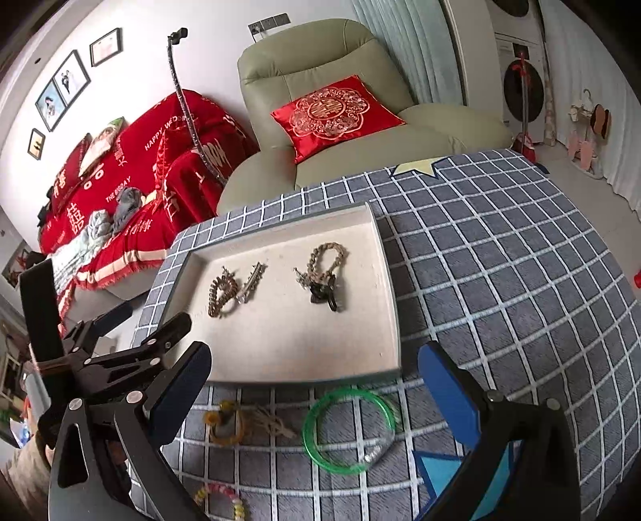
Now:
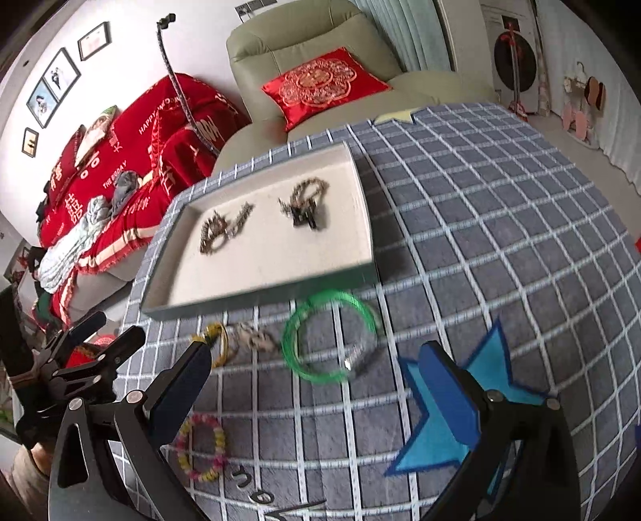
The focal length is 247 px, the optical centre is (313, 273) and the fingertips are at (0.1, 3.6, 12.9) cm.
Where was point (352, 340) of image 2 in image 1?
[371, 434]
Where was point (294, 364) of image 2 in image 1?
[314, 454]
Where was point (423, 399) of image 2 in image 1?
[432, 485]
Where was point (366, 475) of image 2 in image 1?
out of view
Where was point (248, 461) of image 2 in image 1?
out of view
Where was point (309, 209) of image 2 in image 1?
[328, 285]
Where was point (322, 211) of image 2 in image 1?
[342, 286]
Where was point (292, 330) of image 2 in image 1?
[312, 423]
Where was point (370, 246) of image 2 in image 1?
[396, 345]
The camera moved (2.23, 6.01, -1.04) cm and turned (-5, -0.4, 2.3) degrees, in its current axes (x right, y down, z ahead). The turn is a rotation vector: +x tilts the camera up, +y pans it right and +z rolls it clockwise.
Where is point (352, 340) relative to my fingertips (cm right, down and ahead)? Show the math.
Same point in image 1: (371, 434)
Lens distortion: too large to triangulate
Depth by eye ~ 18.5 cm
Right of the camera = (x - centre x) * depth / focal length = (352 - 313) * 18.5 / 247 = 2.9 cm
Down from the camera = (y - centre y) * depth / focal length = (340 - 273) * 18.5 / 247 = 5.0 cm
Offset = (right, down, depth) - fingertips = (2.9, 5.0, 18.5) - (0.1, 3.6, 12.9) = (2.8, 1.4, 5.6) cm
Between the fingers? no
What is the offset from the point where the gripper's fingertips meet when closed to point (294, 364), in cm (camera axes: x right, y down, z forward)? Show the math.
Same point in image 1: (314, 454)
Lens distortion: too large to triangulate
Depth by eye ~ 18.1 cm
Right of the camera ~ -1.5 cm
Down from the camera ~ 7.0 cm
Offset = (right, down, depth) - fingertips = (-1.5, 7.0, 18.1) - (0.1, 3.6, 12.9) = (-1.6, 3.4, 5.2) cm
Between the fingers? no
